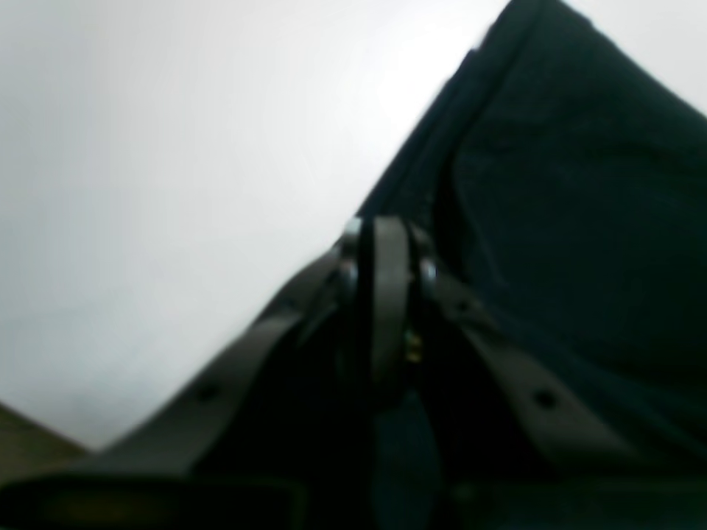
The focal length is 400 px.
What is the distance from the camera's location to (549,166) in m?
0.164

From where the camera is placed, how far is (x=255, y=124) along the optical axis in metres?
0.145

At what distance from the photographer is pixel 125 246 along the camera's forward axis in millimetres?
145

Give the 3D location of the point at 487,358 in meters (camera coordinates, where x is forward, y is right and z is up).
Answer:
(0.073, 0.025, -0.017)

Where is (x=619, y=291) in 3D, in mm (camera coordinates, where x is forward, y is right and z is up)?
(173, 120, -12)

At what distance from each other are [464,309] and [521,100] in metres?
0.110

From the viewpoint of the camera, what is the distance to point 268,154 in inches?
5.75

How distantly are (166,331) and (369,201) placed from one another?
0.088 meters

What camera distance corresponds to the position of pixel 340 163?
0.149 meters

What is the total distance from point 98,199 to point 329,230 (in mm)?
80

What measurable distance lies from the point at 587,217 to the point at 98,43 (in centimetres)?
19.6

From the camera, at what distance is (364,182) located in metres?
0.150

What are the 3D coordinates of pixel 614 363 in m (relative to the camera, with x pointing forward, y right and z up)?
(0.175, 0.119, -0.045)

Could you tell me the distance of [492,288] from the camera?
0.164 meters

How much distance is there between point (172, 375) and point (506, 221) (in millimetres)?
143

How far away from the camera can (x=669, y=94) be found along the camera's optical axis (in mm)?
164

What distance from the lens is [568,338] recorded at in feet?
0.566
